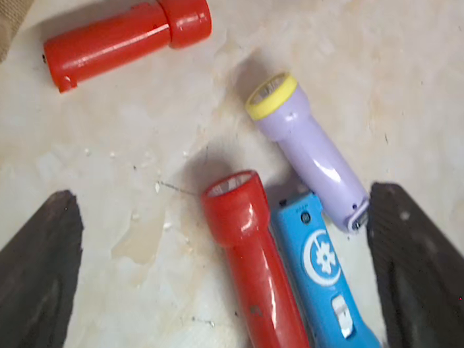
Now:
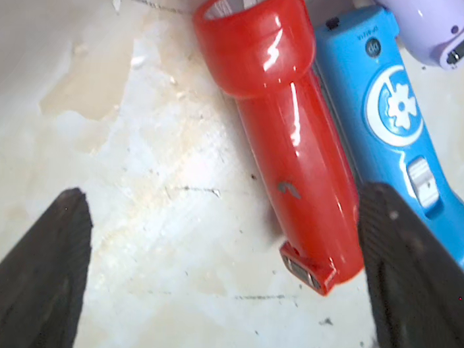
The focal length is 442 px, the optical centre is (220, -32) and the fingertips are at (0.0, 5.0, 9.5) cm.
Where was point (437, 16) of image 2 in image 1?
[344, 198]
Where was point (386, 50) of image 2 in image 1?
[314, 219]
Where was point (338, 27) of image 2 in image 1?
[285, 204]
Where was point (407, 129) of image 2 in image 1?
[330, 274]
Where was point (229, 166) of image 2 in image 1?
[220, 303]
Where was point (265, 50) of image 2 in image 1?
[240, 215]
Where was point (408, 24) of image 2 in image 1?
[327, 203]
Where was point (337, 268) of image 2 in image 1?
out of view
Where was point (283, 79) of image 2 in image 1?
[251, 233]
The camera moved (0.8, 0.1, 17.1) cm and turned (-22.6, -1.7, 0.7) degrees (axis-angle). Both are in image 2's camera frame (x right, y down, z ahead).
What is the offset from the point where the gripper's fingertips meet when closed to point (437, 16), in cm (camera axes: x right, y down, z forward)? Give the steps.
Match in image 1: (344, 198)
Lens distortion: small
With the camera's turn undone = (344, 198) rotated by (22.6, 1.7, -0.7) degrees = (345, 5)
Parallax in x = 345 - 437 = -92 px
Pixels from centre = 345 - 220 = 125 px
Depth = (focal length * move right - pixels from centre * move ahead) / parallax = (442 * 0.8 - 125 * 17.1) / (-92) = (353.6 - 2137.5) / (-92) = -1783.9 / (-92) = 19.4 cm
Right of the camera = (x - centre x) * depth / focal length = (437 - 220) * 19.4 / 442 = 9.5 cm
Down from the camera = (y - centre y) * depth / focal length = (16 - (-32)) * 19.4 / 442 = 2.1 cm
From the fingertips = (right, down, depth) - fingertips = (9.5, 2.1, 19.4) - (0.0, 5.0, 9.5) = (9.5, -2.9, 9.9) cm
If I closed now, would that point be between the fingertips? no
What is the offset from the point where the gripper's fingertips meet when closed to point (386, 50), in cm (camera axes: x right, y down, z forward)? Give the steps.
Match in image 1: (314, 219)
Lens distortion: small
With the camera's turn undone = (314, 219) rotated by (22.6, 1.7, -0.7) degrees = (317, 22)
Parallax in x = 317 - 386 = -69 px
Pixels from centre = 317 - 220 = 97 px
Depth = (focal length * move right - pixels from centre * move ahead) / parallax = (442 * 0.8 - 97 * 17.1) / (-69) = (353.6 - 1658.7) / (-69) = -1305.1 / (-69) = 18.9 cm
Right of the camera: about 7.1 cm
Down from the camera: about 3.3 cm
From the fingertips = (right, down, depth) - fingertips = (7.1, 3.3, 18.9) - (0.0, 5.0, 9.5) = (7.1, -1.7, 9.4) cm
If I closed now, would that point be between the fingertips? no
